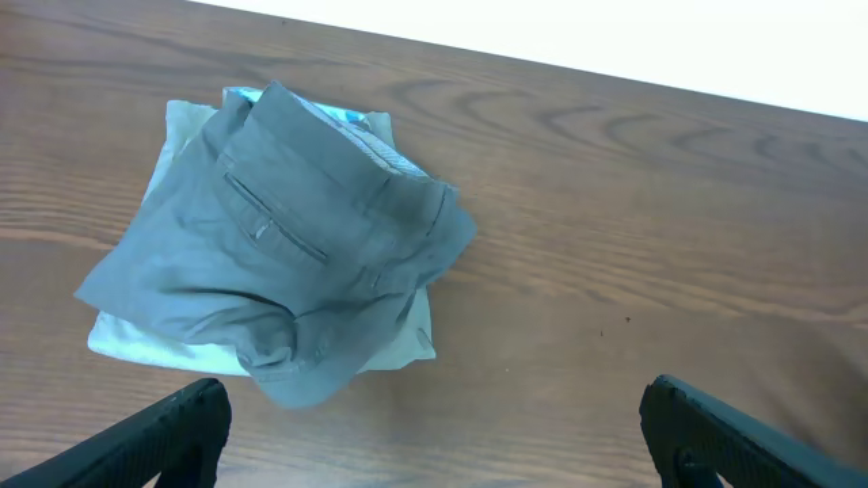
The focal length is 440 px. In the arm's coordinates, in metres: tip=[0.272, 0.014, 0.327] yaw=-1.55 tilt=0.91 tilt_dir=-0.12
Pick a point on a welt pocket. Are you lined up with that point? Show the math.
Welt pocket: pixel (261, 236)
Where the gripper would land if it went straight down: (366, 440)
Gap right in the image ≈ -0.106 m
Gap up in the image ≈ 0.158 m
Image right, in the arm's axes = (cos(yaw), sin(yaw)) = (cos(-1.55), sin(-1.55)) = (0.021, -1.000)
Image up, in the arm's axes = (-sin(yaw), cos(yaw)) = (1.000, 0.021)
Move = gap right · image right + gap up · image up = -0.106 · (0.021, -1.000) + 0.158 · (1.000, 0.021) = (0.156, 0.109) m
New position = tip + move = (0.272, 0.014) + (0.156, 0.109) = (0.428, 0.123) m
Distance to move = √(0.156² + 0.109²) = 0.190 m
Lined up (within 0.02 m)? 0.190 ≥ 0.02, so no
